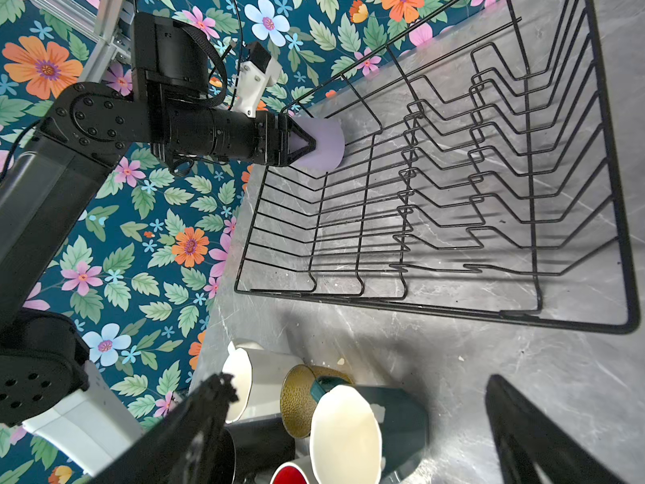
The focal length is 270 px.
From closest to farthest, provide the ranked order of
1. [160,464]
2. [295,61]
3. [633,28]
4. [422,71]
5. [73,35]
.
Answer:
[160,464], [633,28], [422,71], [295,61], [73,35]

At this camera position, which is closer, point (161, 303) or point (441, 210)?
point (441, 210)

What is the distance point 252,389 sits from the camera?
0.356 m

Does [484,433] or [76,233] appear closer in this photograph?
[484,433]

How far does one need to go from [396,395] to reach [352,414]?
0.158 feet

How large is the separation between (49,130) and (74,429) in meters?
0.290

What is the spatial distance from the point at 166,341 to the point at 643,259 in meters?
0.912

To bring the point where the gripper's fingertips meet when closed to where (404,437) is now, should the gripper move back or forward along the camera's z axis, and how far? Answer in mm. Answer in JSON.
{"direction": "forward", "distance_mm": 145}

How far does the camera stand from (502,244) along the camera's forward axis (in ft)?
0.934

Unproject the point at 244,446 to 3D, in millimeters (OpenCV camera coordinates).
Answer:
(-98, 249, 375)

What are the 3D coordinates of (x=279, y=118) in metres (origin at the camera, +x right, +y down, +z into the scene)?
(-0.055, -0.159, 0.375)

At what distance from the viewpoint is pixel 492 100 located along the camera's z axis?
0.336 m

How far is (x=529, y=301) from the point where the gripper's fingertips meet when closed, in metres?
0.255

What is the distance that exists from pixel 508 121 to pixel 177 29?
15.24 inches

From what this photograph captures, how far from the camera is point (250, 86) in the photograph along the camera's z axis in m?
0.361

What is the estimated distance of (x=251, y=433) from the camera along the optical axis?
0.392 meters

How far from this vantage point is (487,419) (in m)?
0.256

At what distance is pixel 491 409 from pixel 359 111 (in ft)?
1.794

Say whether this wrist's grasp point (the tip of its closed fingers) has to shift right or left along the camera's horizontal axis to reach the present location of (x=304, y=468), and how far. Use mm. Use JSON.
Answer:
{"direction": "left", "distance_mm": 28}

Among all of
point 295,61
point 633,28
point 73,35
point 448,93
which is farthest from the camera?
point 73,35

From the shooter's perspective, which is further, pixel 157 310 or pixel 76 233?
pixel 157 310

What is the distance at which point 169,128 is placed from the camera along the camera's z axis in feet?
1.010

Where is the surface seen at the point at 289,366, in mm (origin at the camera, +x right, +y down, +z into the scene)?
(-44, 171, 414)

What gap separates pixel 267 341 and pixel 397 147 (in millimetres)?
418

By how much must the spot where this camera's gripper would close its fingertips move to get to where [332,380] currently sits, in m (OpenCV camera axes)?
(0.005, 0.100, 0.219)

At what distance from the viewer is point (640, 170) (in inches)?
8.44

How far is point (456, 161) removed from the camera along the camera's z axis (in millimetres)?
352
